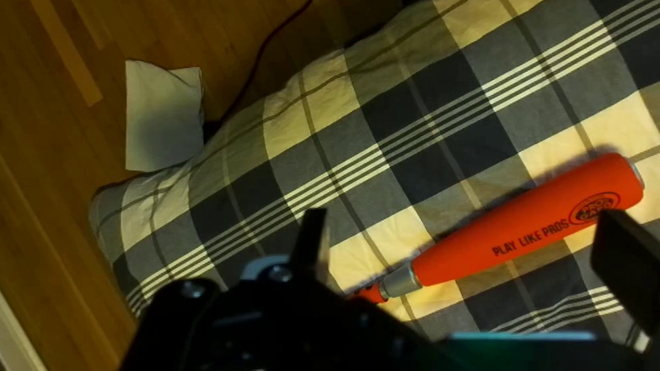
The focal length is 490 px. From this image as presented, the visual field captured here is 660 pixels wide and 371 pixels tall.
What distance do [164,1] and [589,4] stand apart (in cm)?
116.1

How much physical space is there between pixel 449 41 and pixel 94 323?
1576 mm

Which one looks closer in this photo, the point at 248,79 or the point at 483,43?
the point at 483,43

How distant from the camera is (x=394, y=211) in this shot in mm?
678

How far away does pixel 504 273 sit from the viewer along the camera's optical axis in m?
0.657

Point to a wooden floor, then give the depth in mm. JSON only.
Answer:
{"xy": [68, 32], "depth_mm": 1497}

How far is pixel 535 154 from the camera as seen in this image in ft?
2.013

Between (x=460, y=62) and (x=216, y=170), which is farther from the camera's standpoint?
(x=216, y=170)

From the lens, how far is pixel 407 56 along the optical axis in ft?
2.217

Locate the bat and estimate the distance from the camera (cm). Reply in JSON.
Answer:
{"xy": [524, 226], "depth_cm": 58.9}

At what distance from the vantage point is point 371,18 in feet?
4.072

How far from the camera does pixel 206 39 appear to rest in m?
1.384

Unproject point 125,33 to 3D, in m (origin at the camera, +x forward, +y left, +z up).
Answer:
(1.447, 0.585, 0.437)

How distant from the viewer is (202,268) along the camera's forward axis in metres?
0.791

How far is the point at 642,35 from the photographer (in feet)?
1.813

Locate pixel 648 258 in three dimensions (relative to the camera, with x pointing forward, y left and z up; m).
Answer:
(0.124, -0.083, -0.019)

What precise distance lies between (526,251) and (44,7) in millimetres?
1528

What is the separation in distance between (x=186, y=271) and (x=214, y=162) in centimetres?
17.9

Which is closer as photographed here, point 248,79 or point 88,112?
point 248,79
